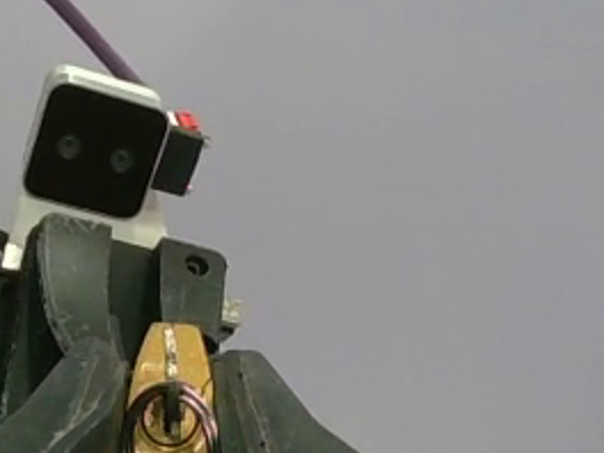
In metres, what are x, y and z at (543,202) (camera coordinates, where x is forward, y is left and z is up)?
(0.895, -0.227, 0.022)

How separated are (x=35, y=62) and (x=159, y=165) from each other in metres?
0.44

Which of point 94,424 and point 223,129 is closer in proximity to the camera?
point 94,424

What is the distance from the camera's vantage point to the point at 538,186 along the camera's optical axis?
0.89m

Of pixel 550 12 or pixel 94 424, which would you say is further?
pixel 550 12

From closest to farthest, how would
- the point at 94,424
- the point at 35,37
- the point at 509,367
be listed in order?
the point at 94,424
the point at 35,37
the point at 509,367

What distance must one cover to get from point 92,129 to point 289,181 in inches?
20.17

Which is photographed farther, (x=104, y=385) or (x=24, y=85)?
(x=24, y=85)

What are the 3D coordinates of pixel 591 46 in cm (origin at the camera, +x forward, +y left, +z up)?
(87.9, -26.5, 16.6)

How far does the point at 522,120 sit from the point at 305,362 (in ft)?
0.99

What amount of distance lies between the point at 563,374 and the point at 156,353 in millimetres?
868

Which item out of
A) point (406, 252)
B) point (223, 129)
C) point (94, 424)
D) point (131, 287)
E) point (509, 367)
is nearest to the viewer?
point (94, 424)

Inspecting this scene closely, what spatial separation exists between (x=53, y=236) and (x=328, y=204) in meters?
0.57

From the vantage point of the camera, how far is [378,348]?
864 millimetres

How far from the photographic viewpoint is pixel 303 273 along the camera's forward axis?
2.700 feet

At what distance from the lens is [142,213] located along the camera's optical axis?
308 millimetres

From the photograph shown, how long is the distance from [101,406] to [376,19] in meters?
0.73

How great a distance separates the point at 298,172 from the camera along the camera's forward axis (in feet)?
2.63

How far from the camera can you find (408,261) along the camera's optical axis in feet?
2.82

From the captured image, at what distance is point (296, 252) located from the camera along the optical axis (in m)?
0.82

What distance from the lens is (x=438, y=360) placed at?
0.89m

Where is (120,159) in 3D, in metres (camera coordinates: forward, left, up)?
(0.299, 0.061, 0.023)

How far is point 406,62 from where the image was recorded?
0.82 m
